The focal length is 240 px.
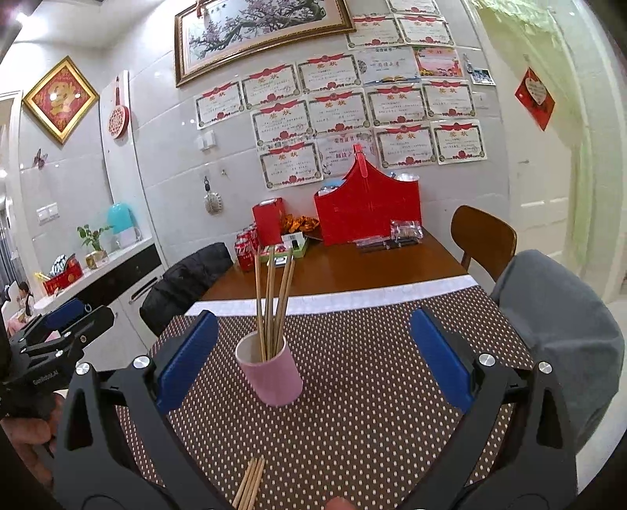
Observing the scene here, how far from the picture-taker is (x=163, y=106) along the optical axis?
1.028 metres

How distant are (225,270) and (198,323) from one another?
921 millimetres

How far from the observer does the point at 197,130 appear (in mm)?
1066

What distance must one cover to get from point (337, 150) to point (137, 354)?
1.509m

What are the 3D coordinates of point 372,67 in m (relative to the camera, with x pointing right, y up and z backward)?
(0.263, 0.789, -0.866)

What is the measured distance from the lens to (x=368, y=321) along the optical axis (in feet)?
1.612

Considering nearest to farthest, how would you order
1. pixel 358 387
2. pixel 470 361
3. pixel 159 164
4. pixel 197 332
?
pixel 470 361 → pixel 197 332 → pixel 358 387 → pixel 159 164

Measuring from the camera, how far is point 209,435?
0.880ft

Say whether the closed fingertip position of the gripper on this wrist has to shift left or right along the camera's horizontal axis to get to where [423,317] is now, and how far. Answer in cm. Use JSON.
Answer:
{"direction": "right", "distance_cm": 4.9}

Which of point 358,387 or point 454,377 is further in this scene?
point 358,387

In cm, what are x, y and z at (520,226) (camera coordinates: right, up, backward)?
(117.9, 8.8, -101.2)

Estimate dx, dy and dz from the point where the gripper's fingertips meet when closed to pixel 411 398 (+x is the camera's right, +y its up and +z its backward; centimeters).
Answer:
(14.5, -19.9, -15.8)

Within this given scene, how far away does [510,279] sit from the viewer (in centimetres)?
46.1

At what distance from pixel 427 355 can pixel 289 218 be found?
1055mm

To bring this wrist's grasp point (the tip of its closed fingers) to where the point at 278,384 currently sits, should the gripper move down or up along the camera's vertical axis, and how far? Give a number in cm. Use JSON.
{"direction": "down", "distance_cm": 17.5}

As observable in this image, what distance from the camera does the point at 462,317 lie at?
0.412 meters

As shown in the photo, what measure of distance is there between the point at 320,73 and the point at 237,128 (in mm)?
474

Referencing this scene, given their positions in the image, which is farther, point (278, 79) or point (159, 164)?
point (159, 164)

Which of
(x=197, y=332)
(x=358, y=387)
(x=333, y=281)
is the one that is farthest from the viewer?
(x=333, y=281)

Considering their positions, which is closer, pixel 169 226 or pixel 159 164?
pixel 159 164

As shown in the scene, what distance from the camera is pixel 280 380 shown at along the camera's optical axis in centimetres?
31.2

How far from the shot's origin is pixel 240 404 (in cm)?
33.4

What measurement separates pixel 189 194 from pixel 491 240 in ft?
4.657

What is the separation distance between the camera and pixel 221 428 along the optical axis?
283 mm

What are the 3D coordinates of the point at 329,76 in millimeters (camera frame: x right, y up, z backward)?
(69, 746, -910)

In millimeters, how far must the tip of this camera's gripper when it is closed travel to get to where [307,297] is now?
513

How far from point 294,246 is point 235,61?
0.972m
